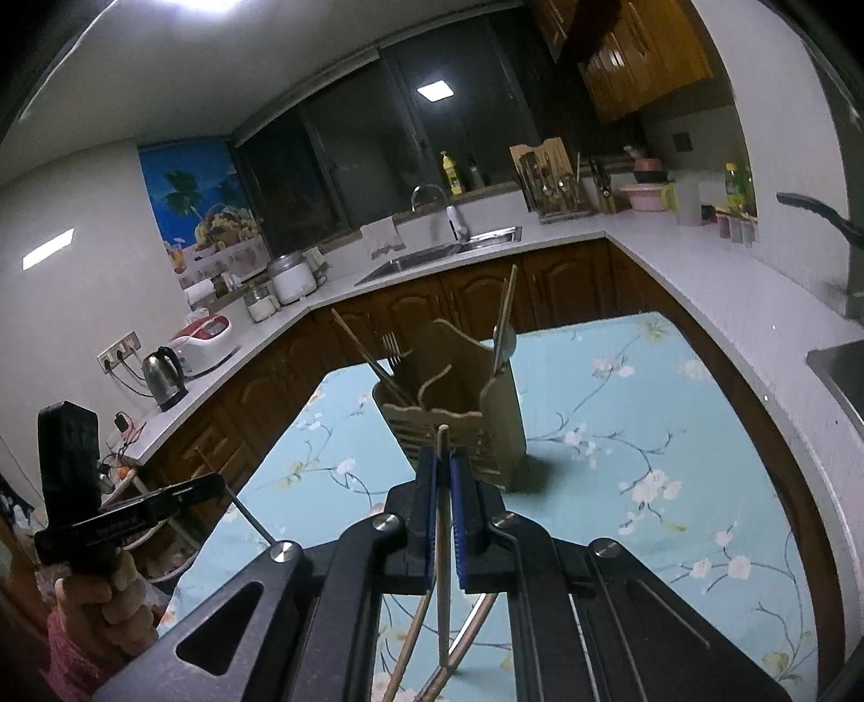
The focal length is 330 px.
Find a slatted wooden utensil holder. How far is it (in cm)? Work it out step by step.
Location: (448, 364)
Edge pixels: (396, 372), (525, 453)
Span in pixels = sqrt((525 - 396)^2 + (453 - 372)^2) = 152 px
True span ≈ 18.3 cm
Depth = focal length * true span / span in pixels = 330 * 18.3 / 152 = 39.7 cm
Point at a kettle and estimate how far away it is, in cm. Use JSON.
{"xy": [163, 371], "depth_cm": 95.7}
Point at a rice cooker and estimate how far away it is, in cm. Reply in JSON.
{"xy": [289, 271], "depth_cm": 178.5}
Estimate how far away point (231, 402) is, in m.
1.12
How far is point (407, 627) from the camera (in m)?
0.24
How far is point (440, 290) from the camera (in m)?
1.39
